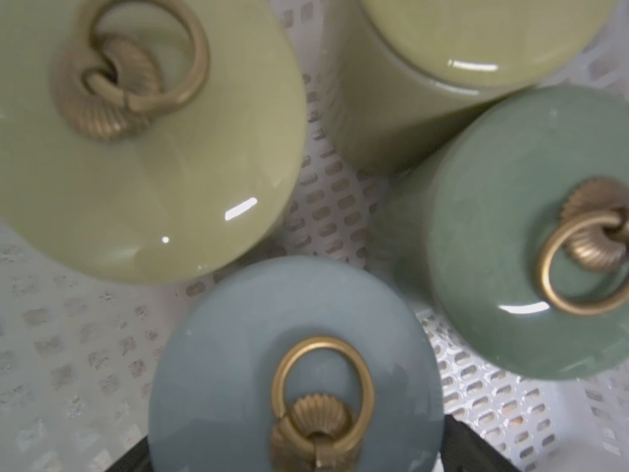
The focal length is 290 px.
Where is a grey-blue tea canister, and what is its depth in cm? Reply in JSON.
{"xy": [297, 417], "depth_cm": 6.7}
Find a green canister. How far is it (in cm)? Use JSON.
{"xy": [536, 230], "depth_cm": 7.6}
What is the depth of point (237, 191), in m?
0.06
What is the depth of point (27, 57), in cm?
6.1
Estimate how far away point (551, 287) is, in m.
0.07
